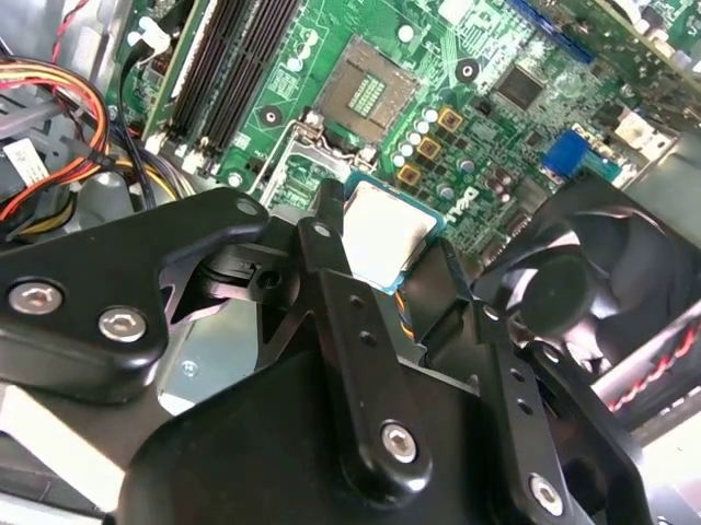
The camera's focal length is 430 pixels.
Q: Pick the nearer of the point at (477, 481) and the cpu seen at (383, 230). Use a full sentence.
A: Between the cpu seen at (383, 230) and the point at (477, 481), the nearer to the camera turns out to be the point at (477, 481).
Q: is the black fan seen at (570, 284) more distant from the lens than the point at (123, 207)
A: no
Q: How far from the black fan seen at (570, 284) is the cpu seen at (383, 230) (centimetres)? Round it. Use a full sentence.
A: The distance separating the cpu seen at (383, 230) and the black fan seen at (570, 284) is roughly 8cm.
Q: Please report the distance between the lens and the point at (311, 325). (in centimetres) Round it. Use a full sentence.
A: The camera sees the point at (311, 325) at a depth of 9cm.
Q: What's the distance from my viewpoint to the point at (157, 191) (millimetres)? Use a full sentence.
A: Along the camera's viewing axis, the point at (157, 191) is 258mm out.
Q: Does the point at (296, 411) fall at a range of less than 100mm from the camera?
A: yes
